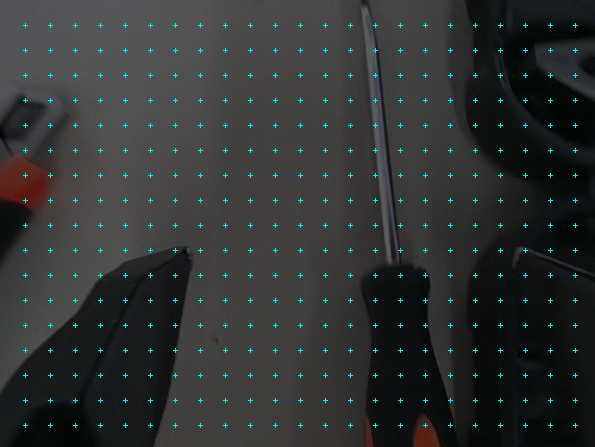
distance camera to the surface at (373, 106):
17.2 centimetres
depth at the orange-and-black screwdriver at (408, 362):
13.7 centimetres
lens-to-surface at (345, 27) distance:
17.9 centimetres
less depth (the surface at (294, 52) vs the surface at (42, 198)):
the surface at (42, 198)
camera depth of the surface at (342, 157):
16.6 centimetres
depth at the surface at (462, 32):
18.5 centimetres
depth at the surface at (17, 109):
15.4 centimetres
